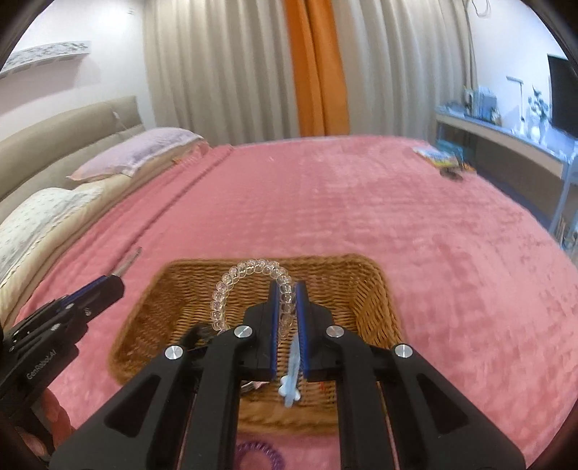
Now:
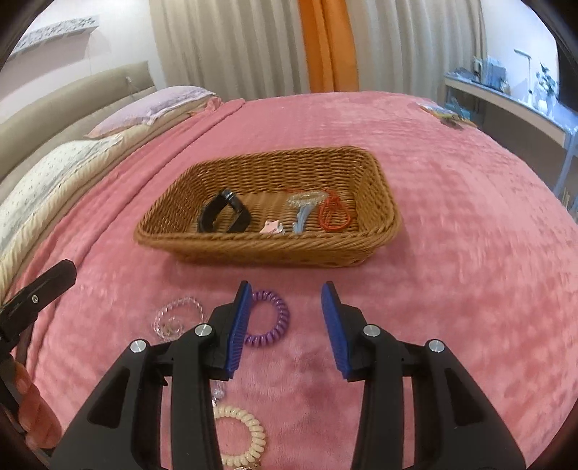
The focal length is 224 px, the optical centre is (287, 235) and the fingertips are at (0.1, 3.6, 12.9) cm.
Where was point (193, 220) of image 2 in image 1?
[171, 336]
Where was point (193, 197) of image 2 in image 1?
[170, 305]
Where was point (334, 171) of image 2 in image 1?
[333, 285]
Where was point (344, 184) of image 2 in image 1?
[343, 300]
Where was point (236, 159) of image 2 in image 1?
[216, 265]
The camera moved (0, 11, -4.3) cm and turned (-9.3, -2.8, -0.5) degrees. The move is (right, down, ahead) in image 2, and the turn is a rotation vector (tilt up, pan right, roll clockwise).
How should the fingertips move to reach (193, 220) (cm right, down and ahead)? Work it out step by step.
Same point in image 1: (171, 336)
Lens distortion: too large to triangulate
Estimated depth ≈ 31.1 cm
Right of the camera ≈ -14.1 cm
Down from the camera ≈ -2.2 cm
Offset = (right, down, depth) − fingertips = (-14.1, -2.2, 31.1) − (0.1, 3.6, 12.9) = (-14.2, -5.8, 18.2) cm
Between the fingers? no
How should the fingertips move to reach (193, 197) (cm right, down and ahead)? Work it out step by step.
Same point in image 1: (170, 305)
Lens distortion: too large to triangulate
Estimated depth ≈ 32.8 cm
Right of the camera ≈ -14.9 cm
Down from the camera ≈ -5.9 cm
Offset = (right, down, depth) − fingertips = (-14.9, -5.9, 32.8) − (0.1, 3.6, 12.9) = (-15.0, -9.5, 19.9) cm
Between the fingers? no
